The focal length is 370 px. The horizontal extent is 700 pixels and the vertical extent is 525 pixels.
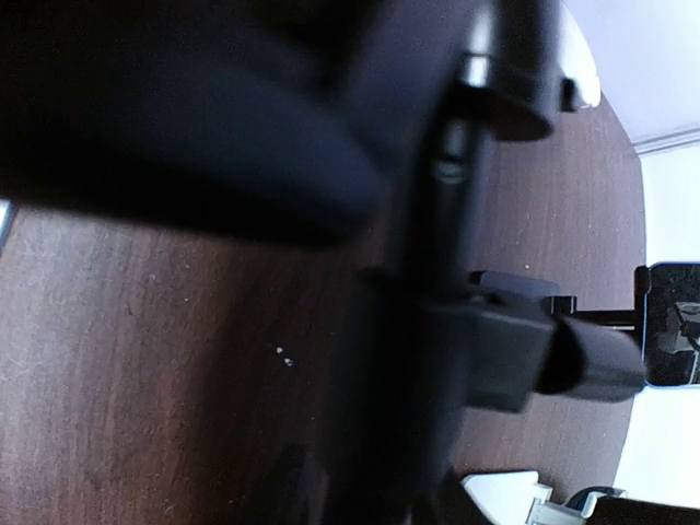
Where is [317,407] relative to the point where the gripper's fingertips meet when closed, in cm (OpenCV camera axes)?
(-1.9, 1.1, 6.4)

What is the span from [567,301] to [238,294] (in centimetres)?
23.4

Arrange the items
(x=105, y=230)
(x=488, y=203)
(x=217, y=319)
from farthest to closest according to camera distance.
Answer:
(x=488, y=203)
(x=217, y=319)
(x=105, y=230)

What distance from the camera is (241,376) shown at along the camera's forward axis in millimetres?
139

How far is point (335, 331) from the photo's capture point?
16.4 centimetres

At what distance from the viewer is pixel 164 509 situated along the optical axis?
0.113 metres

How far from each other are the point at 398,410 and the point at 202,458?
0.114m

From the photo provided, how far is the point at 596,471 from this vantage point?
1.159ft

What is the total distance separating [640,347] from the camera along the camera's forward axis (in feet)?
0.521

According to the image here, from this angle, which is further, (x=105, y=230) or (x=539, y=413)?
(x=539, y=413)

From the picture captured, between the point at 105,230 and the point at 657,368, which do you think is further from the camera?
the point at 657,368

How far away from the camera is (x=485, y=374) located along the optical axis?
0.184 feet

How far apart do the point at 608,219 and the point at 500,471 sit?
13.02 inches

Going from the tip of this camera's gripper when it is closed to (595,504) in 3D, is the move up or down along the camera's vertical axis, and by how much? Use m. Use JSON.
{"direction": "down", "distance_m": 0.102}

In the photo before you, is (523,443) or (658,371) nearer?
(658,371)

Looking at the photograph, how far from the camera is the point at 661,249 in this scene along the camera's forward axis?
0.507 m

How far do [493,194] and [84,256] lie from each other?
0.236 meters

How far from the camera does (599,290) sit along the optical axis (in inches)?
13.72

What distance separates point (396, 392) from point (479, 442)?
205 mm

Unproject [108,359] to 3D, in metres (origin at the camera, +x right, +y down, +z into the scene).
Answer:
(-0.090, 0.036, 0.111)

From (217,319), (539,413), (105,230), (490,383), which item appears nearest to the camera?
(490,383)

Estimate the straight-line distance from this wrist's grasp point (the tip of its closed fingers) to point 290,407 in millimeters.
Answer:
65

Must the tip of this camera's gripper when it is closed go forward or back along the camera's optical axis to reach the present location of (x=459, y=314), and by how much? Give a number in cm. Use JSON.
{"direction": "back", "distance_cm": 4.0}

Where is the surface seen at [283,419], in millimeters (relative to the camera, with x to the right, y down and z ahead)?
(-31, 68, 147)

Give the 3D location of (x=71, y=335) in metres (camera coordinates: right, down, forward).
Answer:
(-0.102, 0.027, 0.104)

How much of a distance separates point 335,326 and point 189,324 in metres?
0.064

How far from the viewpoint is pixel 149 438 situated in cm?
11.5
